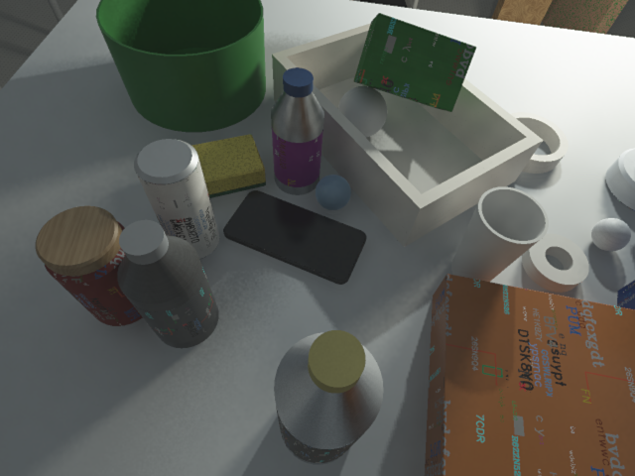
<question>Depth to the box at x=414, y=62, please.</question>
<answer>I'd say 469 millimeters.</answer>
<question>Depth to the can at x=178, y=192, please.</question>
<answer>I'd say 359 millimeters.</answer>
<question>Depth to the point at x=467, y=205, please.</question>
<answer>I'd say 503 millimeters.</answer>
